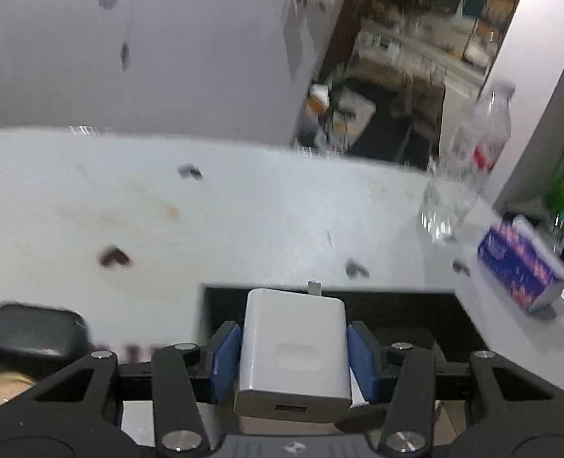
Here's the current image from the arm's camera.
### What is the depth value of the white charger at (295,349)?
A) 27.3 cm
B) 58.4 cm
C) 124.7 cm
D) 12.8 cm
D

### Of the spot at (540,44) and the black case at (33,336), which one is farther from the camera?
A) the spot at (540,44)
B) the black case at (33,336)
A

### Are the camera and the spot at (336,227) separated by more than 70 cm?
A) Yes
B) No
B

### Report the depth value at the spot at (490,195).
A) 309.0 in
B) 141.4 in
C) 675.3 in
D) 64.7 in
D

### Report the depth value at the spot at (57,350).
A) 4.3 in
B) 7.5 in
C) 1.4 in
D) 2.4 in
B

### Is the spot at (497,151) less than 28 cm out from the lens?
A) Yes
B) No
B

